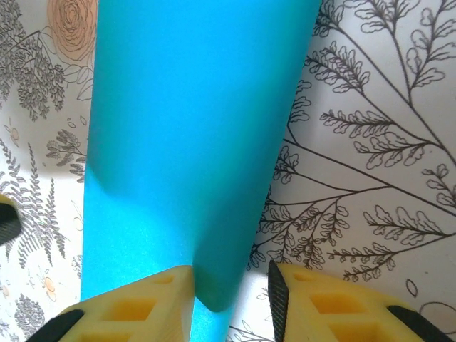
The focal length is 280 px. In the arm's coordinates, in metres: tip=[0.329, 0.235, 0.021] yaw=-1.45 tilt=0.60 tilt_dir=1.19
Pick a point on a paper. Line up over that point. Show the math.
Paper: at (192, 128)
Going straight down, the gripper lands at: (233, 276)
Offset right in the image ≈ -0.010 m
Offset up in the image ≈ 0.050 m
Image right, in the arm's axes = (cos(yaw), sin(yaw)) = (cos(-1.45), sin(-1.45)) = (0.121, -0.993)
Image up, in the arm's axes = (-sin(yaw), cos(yaw)) = (0.993, 0.121)
Move = offset right · image right + offset up · image up = -0.010 · (0.121, -0.993) + 0.050 · (0.993, 0.121) = (0.048, 0.016) m
New position = tip + move = (0.329, 0.235) + (0.048, 0.016) = (0.377, 0.251) m
Distance to move = √(0.048² + 0.016²) = 0.051 m
Lined up to begin with (within 0.02 m)? 0.051 ≥ 0.02, so no
